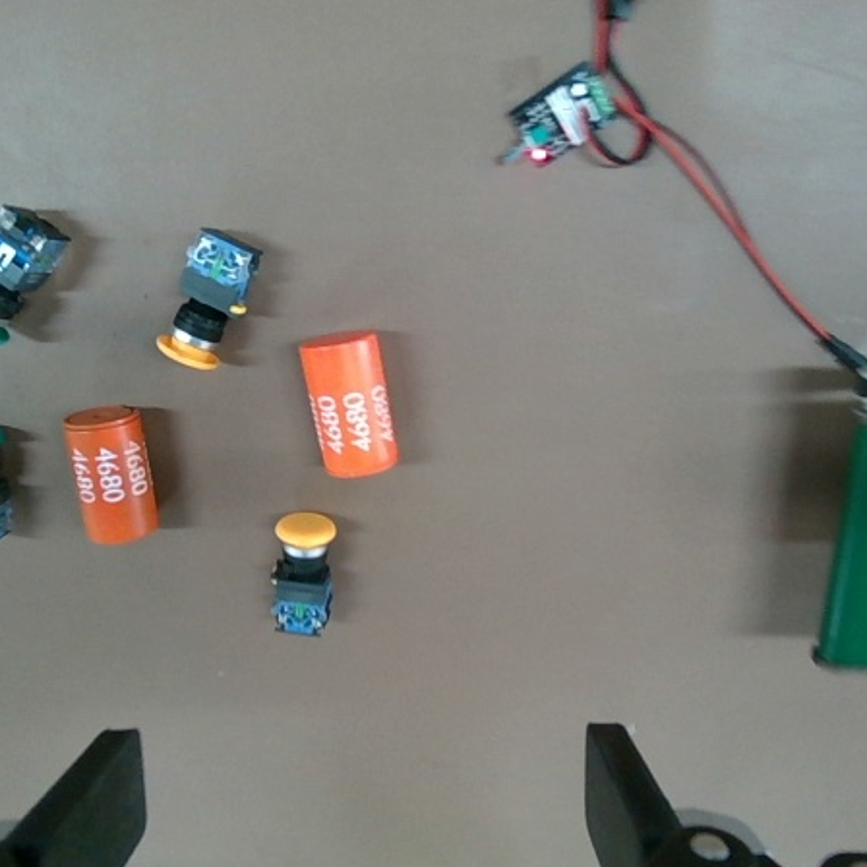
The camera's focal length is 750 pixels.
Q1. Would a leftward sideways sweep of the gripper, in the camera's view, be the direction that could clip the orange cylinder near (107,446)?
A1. yes

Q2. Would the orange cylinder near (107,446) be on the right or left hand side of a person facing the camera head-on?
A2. right

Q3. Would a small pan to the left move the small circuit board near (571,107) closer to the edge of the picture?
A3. yes

